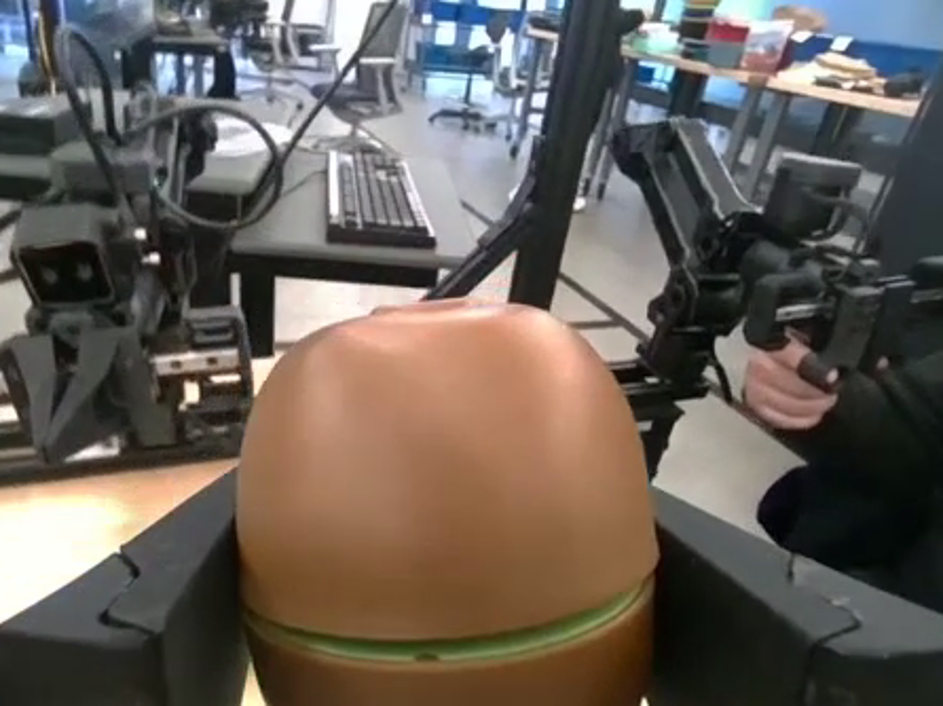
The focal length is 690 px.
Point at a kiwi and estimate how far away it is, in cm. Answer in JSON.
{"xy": [438, 508], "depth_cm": 6.6}
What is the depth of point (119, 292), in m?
0.386
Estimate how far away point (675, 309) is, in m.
0.786
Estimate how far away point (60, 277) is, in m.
0.370
